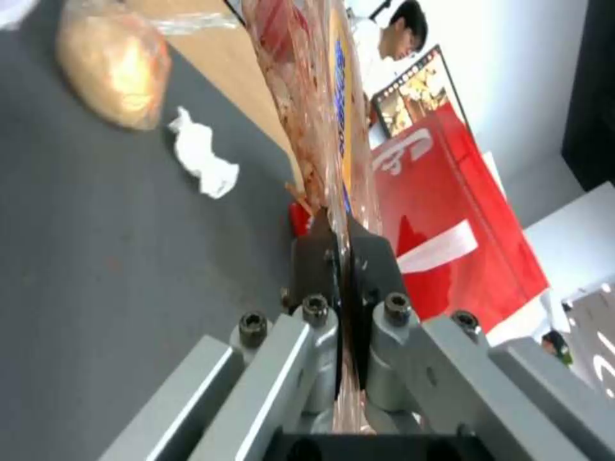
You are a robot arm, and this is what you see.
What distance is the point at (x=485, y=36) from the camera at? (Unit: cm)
360 cm
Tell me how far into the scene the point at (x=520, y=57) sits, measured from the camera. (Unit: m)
3.87 m
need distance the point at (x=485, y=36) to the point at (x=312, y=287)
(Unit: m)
4.43 m
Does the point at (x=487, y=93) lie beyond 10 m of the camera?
No
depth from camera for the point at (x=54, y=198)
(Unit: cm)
22 cm
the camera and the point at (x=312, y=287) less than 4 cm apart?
No
